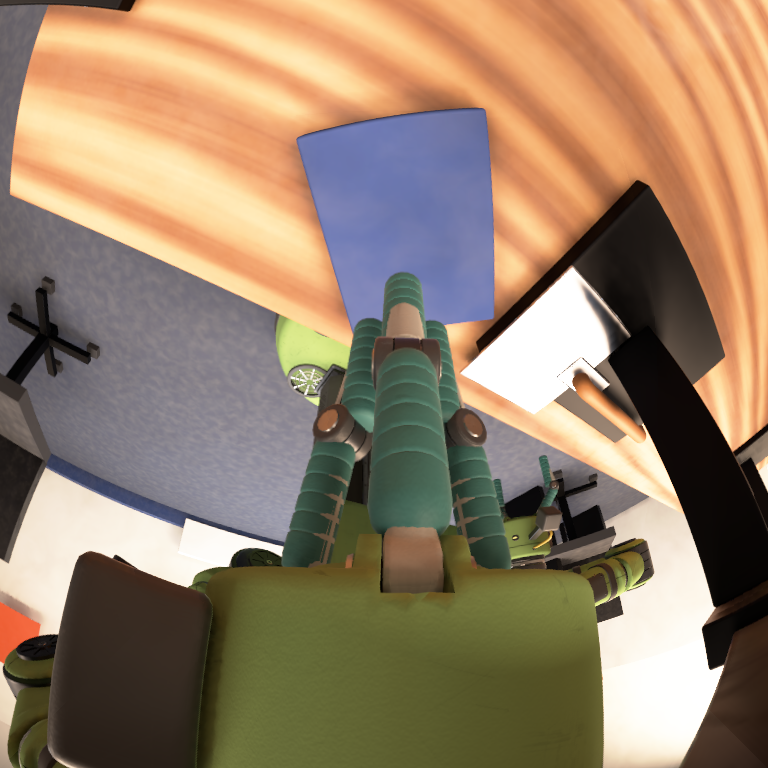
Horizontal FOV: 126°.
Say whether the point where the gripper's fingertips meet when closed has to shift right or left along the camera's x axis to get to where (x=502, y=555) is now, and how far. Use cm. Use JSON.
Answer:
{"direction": "right", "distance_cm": 2.5}

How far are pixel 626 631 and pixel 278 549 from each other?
3295 mm

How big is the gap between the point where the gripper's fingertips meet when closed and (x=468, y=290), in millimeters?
107

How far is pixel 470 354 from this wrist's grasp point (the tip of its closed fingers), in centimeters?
16.3

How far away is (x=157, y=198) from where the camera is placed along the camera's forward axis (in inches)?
6.80

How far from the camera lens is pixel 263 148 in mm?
161

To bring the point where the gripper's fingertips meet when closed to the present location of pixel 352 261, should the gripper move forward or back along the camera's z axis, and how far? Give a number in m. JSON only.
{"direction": "forward", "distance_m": 0.070}

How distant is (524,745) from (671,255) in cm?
29.3

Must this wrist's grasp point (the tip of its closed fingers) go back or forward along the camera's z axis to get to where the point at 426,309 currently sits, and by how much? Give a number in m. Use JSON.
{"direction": "forward", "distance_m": 0.097}

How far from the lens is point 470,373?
269 mm

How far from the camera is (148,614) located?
0.032 m

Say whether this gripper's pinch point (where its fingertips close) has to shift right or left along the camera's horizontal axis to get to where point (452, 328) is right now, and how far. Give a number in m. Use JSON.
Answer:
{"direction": "right", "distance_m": 0.046}

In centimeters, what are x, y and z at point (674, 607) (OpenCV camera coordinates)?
(249.9, 192.3, 180.0)

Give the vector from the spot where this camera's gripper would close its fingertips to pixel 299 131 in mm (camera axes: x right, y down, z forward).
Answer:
(-54, -123, 26)

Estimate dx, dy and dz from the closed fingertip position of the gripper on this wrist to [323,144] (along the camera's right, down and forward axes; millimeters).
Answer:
(-38, -105, 19)

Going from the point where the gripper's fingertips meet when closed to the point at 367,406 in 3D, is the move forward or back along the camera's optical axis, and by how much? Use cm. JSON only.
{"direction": "back", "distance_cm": 2.2}

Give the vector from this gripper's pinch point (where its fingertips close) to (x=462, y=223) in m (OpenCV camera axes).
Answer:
(0.038, -0.074, 0.053)

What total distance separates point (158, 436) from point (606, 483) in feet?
9.812

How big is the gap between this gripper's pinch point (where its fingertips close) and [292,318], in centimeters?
14.5

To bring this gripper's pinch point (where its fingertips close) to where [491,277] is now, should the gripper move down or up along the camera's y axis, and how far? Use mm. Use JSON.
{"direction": "up", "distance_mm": 49}
